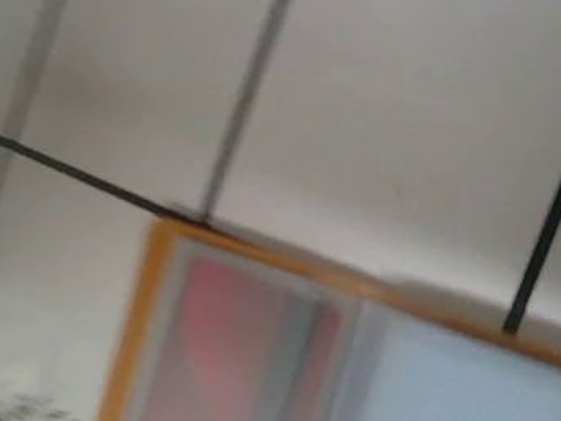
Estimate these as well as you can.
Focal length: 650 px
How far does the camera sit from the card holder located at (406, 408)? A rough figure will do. I'd estimate 16 cm.
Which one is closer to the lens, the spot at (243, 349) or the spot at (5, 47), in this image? It's the spot at (243, 349).
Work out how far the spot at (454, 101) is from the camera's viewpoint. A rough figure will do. The spot at (454, 101) sits about 18 cm away.
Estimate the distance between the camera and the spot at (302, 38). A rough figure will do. Depth: 21 cm.
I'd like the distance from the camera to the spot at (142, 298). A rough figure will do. Maybe 21 cm.
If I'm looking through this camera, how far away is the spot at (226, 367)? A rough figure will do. It's 19 cm away.
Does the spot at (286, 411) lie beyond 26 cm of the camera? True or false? False.
